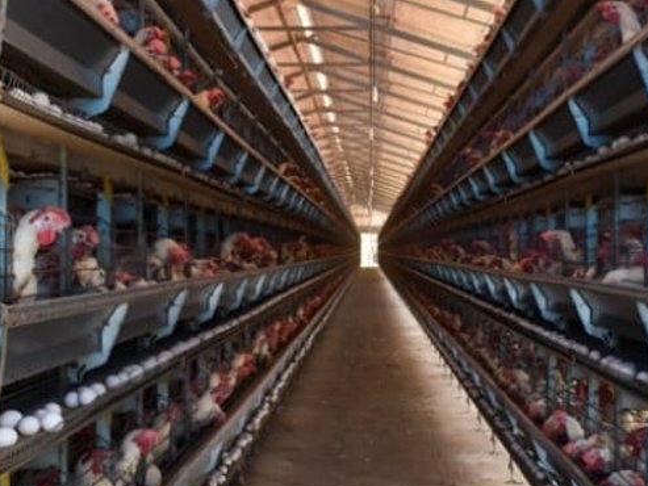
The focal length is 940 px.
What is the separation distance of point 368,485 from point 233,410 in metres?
1.02

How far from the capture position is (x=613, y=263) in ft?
15.1

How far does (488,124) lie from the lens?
8.29 metres

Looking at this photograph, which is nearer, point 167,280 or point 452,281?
point 167,280

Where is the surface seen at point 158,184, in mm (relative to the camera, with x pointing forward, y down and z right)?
(5355, -337, -929)

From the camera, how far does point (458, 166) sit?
1073 cm

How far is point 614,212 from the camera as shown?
176 inches

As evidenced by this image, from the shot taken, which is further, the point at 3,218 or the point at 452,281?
the point at 452,281

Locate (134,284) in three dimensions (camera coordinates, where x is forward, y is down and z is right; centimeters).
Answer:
(430, 18, -85)

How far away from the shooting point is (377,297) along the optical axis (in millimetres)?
26029

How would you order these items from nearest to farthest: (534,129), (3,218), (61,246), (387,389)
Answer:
1. (3,218)
2. (61,246)
3. (534,129)
4. (387,389)

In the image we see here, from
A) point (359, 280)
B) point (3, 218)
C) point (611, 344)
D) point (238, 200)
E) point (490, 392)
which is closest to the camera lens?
point (3, 218)

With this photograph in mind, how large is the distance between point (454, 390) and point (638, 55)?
7046mm

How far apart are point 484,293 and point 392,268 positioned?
22.6 meters

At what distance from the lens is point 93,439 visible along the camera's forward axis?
4.42m

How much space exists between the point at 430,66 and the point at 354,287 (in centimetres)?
1770

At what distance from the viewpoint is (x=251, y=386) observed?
737cm

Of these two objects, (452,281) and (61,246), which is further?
(452,281)

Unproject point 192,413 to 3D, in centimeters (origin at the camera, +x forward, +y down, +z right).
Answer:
(584, 103, -79)

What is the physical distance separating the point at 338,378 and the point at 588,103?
684cm

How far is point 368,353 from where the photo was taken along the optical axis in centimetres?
1306

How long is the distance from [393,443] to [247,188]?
2.82 metres

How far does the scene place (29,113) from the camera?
264cm
